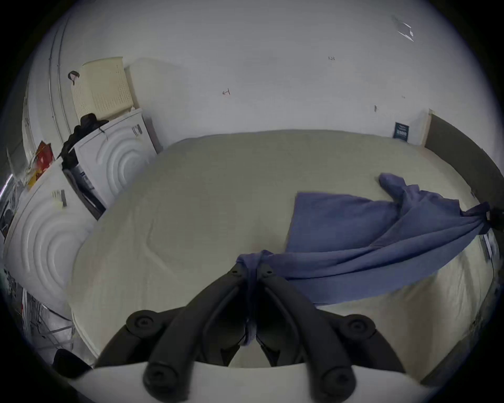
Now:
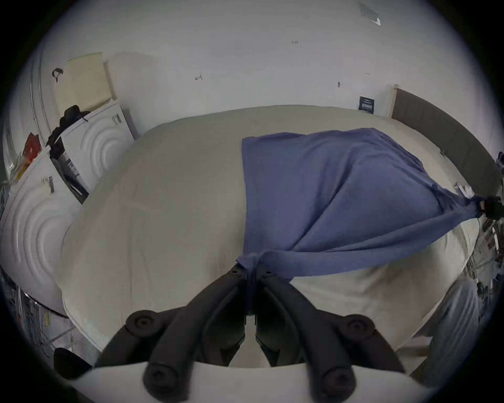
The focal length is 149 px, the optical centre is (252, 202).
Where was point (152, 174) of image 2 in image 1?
[169, 215]
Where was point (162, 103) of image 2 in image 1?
[186, 116]
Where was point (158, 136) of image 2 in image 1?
[180, 155]
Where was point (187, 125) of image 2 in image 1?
[212, 146]
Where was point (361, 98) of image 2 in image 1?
[396, 124]
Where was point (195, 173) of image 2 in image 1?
[219, 230]
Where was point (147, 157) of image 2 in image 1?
[166, 186]
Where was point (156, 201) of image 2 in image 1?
[172, 259]
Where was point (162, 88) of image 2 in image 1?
[187, 101]
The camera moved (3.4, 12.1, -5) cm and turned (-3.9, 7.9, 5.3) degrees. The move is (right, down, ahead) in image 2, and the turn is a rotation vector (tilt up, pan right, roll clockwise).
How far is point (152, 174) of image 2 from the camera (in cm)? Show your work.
In image 1: (169, 215)
Lens distortion: too large to triangulate
Estimated depth ≈ 38.9 cm
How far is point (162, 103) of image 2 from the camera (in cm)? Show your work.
In image 1: (186, 116)
Lens distortion: too large to triangulate
Estimated depth ≈ 79.4 cm
